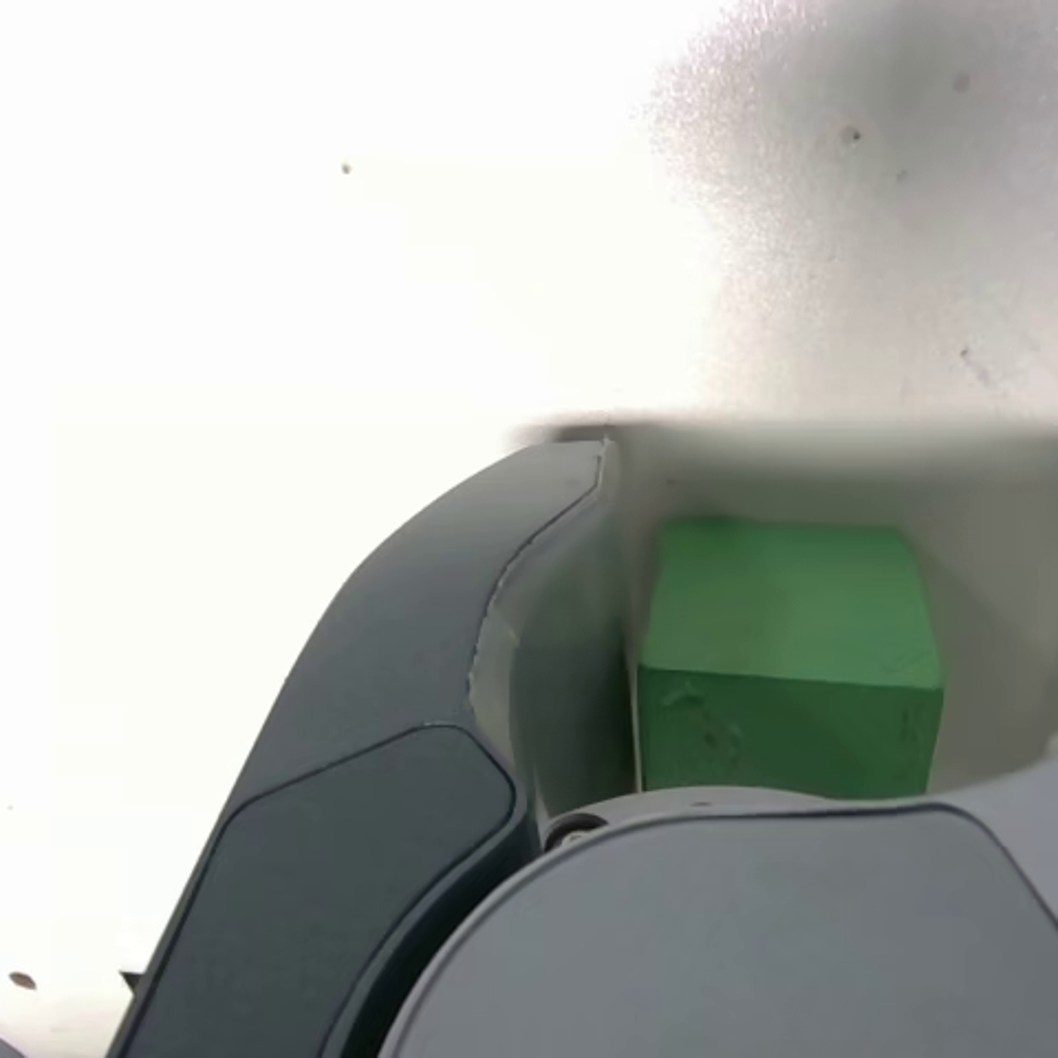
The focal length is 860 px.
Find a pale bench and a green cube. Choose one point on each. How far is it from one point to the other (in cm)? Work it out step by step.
Pale bench: pixel (241, 265), depth ~ 13.7 cm
Green cube: pixel (790, 655), depth ~ 11.4 cm
Difference across the image ~ 10.2 cm
Depth difference = 13.7 - 11.4 = 2.3 cm
Distance = sqrt(difference across the image**2 + depth difference**2) = sqrt(10.2**2 + 2.3**2) = 10.5 cm
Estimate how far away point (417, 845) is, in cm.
6.5
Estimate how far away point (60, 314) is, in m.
0.147
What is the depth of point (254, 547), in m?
0.167
